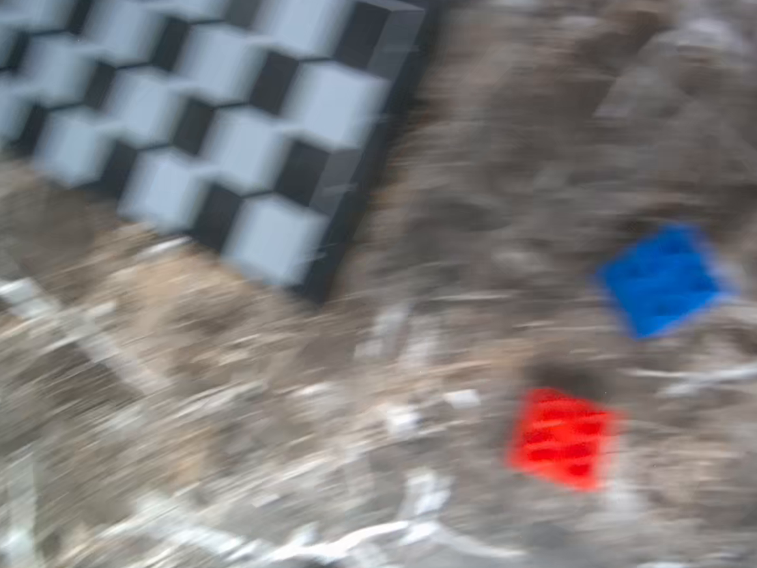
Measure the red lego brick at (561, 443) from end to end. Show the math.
True size: about 3.2 cm
Edge pixels: (550, 479), (576, 398)
Size in the image = sqrt((576 - 550)^2 + (479 - 398)^2) = 85 px
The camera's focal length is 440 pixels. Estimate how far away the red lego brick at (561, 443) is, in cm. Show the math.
Depth = focal length * true size / size in the image = 440 * 3.2 / 85 = 16.6 cm
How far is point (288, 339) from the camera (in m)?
0.228
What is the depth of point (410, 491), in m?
0.209
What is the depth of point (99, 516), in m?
0.251
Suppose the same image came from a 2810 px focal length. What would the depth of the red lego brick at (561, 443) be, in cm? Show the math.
Depth = focal length * true size / size in the image = 2810 * 3.2 / 85 = 105.8 cm
